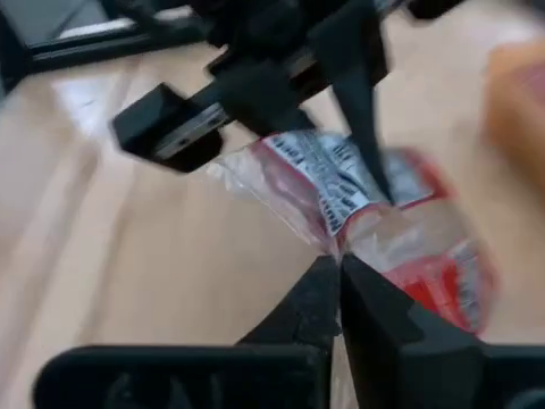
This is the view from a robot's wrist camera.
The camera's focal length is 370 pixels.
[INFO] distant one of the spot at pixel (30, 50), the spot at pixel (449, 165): The spot at pixel (30, 50).
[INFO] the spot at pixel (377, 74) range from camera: 176 mm.
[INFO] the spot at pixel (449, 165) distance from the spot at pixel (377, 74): 149 mm.
